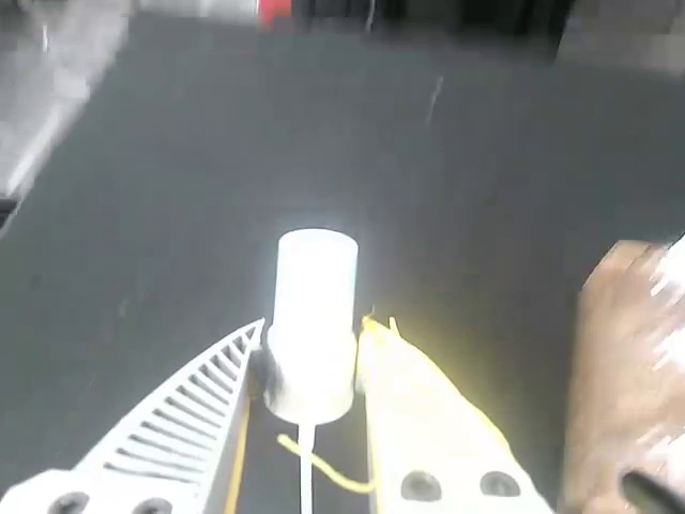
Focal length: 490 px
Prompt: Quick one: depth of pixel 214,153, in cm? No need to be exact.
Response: roughly 46 centimetres

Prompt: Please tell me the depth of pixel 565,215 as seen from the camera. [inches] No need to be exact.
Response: roughly 15 inches

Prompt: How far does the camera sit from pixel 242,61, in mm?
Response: roughly 503 millimetres

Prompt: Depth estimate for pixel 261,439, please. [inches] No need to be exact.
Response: roughly 14 inches

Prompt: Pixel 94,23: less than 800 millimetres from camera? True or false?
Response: false

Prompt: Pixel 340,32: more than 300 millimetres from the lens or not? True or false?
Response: true

